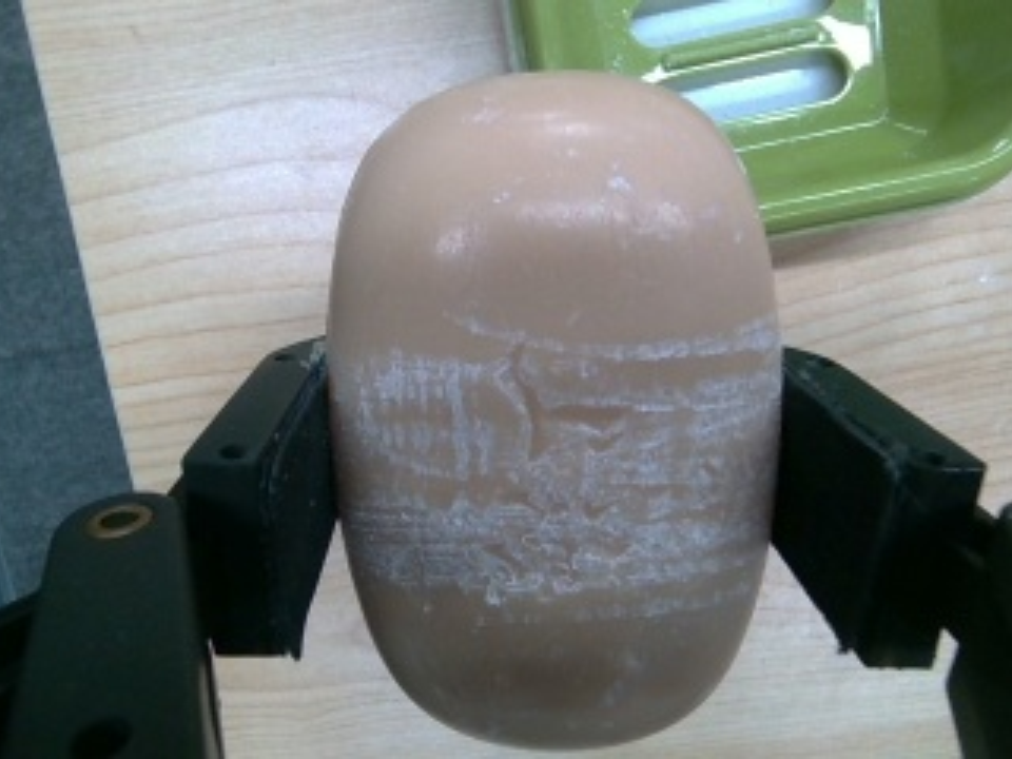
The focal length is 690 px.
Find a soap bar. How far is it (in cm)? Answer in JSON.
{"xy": [555, 339], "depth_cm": 7.2}
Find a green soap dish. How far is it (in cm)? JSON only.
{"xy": [880, 102], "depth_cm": 14.1}
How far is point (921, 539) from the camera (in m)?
0.069
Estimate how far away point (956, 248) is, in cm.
15.6
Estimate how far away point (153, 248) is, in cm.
16.3
